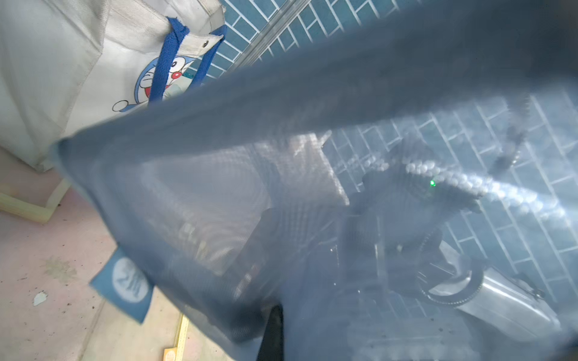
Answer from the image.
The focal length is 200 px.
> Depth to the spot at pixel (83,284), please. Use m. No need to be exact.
around 0.25m
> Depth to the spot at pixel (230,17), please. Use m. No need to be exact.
around 0.56m
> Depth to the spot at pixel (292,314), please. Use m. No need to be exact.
around 0.09m
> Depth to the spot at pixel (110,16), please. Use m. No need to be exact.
around 0.17m
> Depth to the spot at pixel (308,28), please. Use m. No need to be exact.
around 0.62m
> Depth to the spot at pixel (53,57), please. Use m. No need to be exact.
around 0.19m
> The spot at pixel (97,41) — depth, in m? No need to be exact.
around 0.19m
